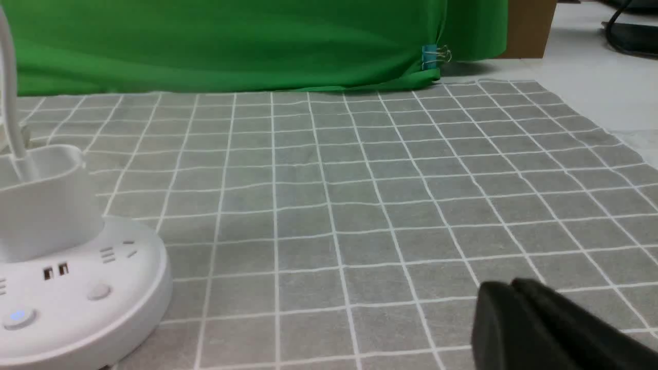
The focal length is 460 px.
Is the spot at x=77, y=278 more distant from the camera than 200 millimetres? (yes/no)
Yes
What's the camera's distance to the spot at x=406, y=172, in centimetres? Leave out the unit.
47.2
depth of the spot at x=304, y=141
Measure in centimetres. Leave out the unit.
52.5
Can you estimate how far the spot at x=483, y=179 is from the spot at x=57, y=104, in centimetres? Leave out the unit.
52.3
